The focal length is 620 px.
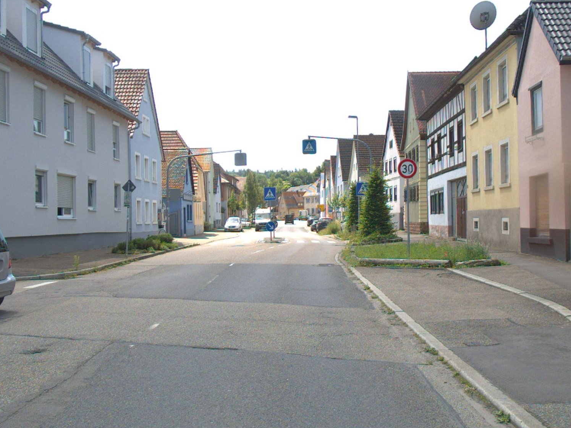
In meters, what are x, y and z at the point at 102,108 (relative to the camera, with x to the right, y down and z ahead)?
(-8.73, -4.81, 29.69)

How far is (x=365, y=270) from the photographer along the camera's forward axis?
17.6m

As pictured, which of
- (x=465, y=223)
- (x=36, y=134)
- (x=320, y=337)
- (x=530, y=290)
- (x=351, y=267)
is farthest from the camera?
(x=465, y=223)

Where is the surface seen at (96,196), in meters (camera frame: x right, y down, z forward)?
(-8.79, -0.76, 28.76)

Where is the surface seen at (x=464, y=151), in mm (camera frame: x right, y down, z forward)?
(8388, -2800, 28712)

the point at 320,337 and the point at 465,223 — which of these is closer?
the point at 320,337

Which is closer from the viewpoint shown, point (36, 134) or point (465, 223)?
point (36, 134)

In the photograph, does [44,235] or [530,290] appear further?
[44,235]

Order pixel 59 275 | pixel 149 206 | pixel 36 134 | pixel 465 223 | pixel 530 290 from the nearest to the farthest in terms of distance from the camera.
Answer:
pixel 530 290, pixel 59 275, pixel 36 134, pixel 465 223, pixel 149 206

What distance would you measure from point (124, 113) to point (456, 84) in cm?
1627

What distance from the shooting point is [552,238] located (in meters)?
17.3

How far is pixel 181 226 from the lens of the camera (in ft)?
159

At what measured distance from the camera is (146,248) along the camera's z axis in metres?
27.7

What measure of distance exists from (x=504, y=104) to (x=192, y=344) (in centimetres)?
1829

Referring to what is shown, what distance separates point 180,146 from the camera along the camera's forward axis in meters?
57.9

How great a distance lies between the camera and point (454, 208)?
1264 inches

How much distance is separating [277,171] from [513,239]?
709 inches

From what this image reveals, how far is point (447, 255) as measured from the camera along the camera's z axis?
1733cm

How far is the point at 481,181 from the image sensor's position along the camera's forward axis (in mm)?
25815

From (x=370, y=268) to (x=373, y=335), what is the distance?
1042 centimetres

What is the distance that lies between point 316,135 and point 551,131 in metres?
20.9

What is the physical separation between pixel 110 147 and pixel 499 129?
18429 mm

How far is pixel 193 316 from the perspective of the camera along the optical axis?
9492 mm
